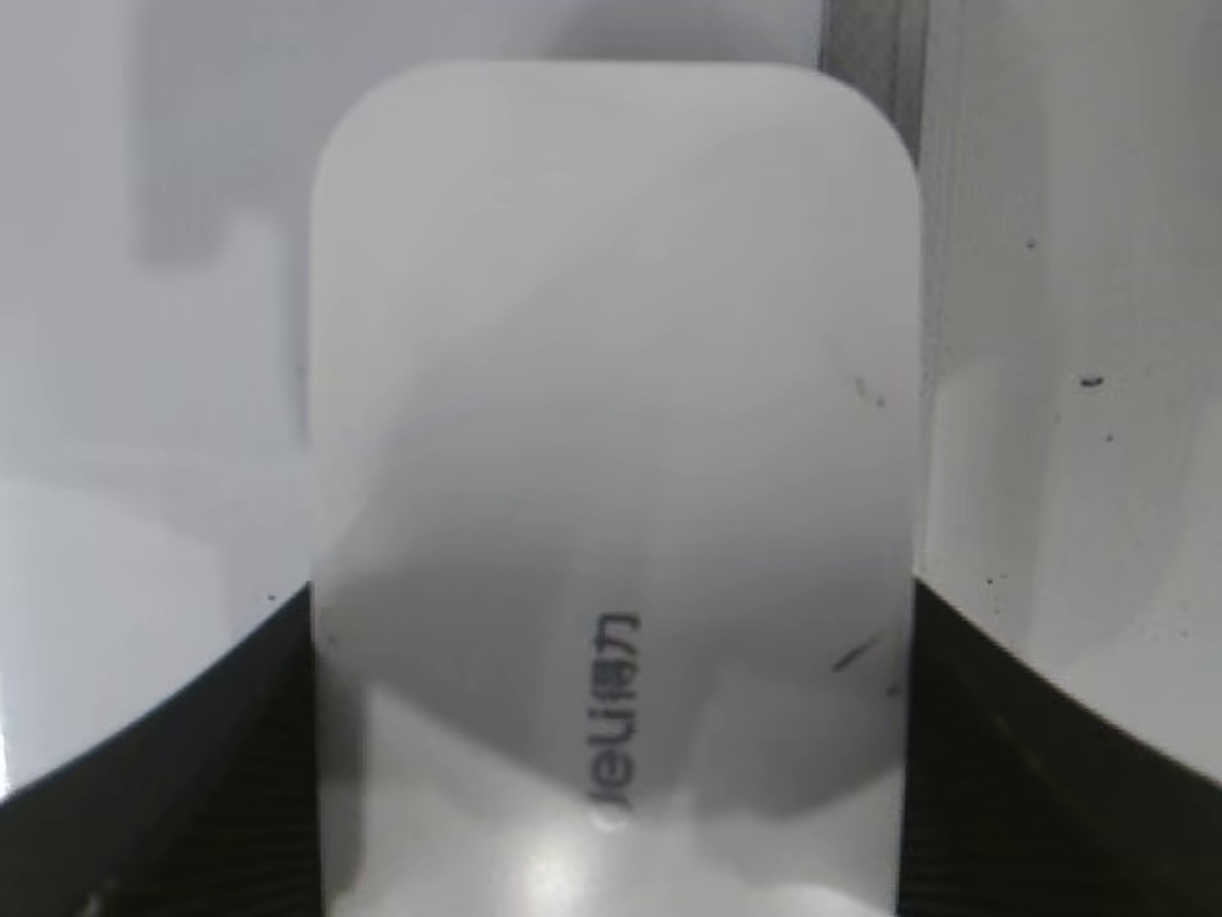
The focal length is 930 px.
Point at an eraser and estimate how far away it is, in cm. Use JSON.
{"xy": [611, 383], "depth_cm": 9.4}
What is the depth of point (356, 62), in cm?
12.5
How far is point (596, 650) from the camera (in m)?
0.095
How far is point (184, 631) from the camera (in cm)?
14.1
